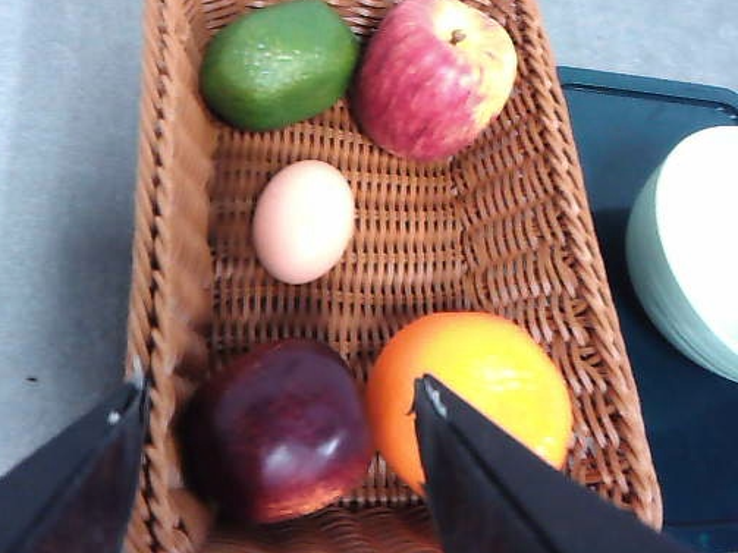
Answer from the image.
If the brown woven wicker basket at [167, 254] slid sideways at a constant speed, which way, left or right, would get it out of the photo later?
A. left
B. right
B.
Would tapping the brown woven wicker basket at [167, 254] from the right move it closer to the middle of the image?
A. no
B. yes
A.
